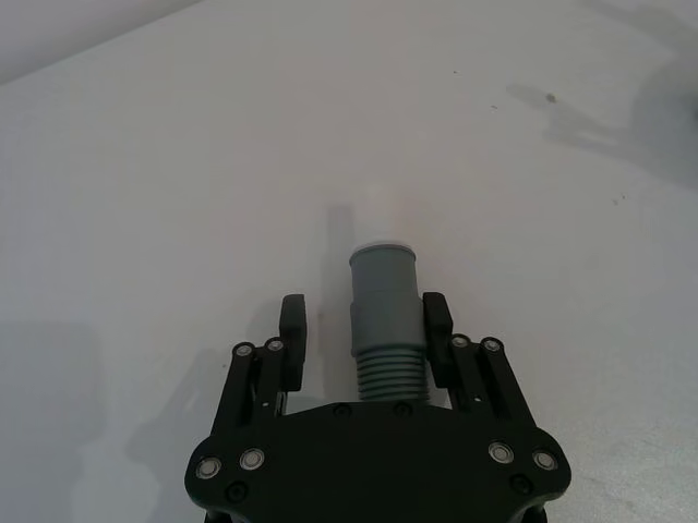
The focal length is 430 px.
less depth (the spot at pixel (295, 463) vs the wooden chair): No wooden chair in this image.
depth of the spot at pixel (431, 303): 15.6 cm.
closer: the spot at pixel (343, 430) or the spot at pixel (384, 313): The spot at pixel (343, 430).
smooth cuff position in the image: (385, 272)
